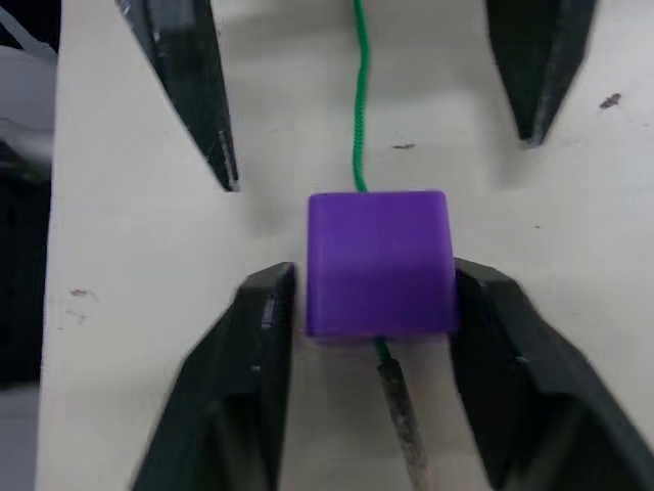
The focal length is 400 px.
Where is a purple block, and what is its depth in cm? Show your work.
Position in the image: (380, 280)
Edges: (307, 267), (452, 263)
Size in the image = sqrt((452 - 307)**2 + (267 - 263)**2) = 145 px
Real size ~ 2.8 cm
Depth = focal length * real size / size in the image = 400 * 2.8 / 145 = 7.7 cm
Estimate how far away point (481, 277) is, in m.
0.078
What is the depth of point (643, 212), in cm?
10.2
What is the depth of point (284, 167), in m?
0.112
